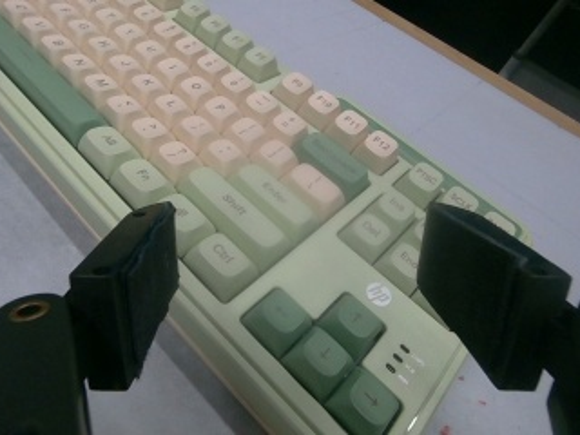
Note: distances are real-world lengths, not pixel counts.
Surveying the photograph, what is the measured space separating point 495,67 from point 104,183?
1684 mm

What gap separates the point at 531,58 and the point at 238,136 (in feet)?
5.29

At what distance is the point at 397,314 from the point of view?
15.1 centimetres

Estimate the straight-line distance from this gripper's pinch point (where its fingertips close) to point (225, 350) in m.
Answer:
0.05

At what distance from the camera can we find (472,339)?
3.29 inches

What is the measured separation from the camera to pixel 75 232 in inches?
6.26

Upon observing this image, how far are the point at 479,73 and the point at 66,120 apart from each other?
41.0 cm

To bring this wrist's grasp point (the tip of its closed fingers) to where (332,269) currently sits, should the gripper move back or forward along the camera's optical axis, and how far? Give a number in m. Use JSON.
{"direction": "forward", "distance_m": 0.044}

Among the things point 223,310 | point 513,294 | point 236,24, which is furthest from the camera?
point 236,24

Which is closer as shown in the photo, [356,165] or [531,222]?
[356,165]

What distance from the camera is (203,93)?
0.19 m

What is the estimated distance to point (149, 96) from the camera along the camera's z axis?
0.18 meters

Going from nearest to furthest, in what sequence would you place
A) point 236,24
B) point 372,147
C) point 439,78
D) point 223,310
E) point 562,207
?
point 223,310 → point 372,147 → point 562,207 → point 236,24 → point 439,78

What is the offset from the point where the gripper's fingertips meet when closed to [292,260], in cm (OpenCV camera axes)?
(-0.1, 1.0, 4.2)

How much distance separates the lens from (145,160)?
166 mm

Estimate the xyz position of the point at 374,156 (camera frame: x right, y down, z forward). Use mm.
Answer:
(41, -29, 194)

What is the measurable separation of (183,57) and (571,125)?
39.1 cm

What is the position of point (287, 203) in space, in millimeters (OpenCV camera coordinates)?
(-1, -6, 163)

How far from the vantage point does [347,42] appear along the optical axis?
1.181ft

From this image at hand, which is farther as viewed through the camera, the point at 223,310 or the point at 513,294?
the point at 223,310

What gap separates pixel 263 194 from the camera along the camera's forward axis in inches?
6.41

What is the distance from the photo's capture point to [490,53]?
1.50m

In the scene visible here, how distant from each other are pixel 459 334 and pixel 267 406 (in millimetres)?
65

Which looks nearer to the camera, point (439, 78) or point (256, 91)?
point (256, 91)

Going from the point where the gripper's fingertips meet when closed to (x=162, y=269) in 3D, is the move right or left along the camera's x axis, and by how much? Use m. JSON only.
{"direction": "left", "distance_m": 0.030}

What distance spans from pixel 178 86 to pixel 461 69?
30.8 centimetres

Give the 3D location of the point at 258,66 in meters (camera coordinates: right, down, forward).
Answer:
(-0.018, -0.083, 0.216)
